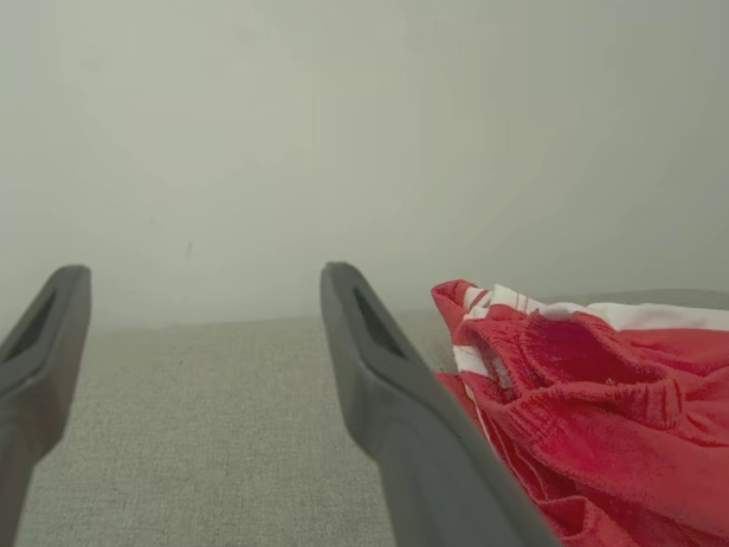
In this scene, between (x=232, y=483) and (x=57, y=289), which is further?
(x=232, y=483)

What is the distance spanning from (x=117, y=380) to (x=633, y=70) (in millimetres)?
477

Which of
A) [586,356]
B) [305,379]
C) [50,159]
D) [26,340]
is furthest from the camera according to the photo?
[50,159]

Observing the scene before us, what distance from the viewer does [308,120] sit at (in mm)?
502

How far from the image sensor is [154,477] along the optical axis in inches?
10.95

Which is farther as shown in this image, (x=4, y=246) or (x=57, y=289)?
(x=4, y=246)

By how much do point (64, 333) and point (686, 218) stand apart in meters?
0.615

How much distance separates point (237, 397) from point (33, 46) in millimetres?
346

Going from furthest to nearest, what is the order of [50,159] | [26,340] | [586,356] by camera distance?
[50,159]
[586,356]
[26,340]

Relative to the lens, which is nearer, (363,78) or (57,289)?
(57,289)

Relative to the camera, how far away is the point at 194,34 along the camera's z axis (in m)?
0.454

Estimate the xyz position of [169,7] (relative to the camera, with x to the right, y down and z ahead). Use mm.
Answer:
(-156, -218, 441)

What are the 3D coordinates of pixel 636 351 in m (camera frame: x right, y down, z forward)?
(0.106, 0.030, 0.267)

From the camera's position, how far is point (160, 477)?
27.9cm

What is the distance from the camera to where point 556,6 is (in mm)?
495

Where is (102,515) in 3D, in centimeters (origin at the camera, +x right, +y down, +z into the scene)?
(-11.9, 11.2, 25.7)

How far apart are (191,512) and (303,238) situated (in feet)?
1.056

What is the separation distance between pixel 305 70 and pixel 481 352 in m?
0.292

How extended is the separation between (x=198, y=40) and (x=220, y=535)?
0.375m

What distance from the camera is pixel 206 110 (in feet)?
1.583

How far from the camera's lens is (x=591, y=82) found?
527 mm

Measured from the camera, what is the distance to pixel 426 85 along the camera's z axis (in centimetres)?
50.6

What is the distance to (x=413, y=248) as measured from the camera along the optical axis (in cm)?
57.2
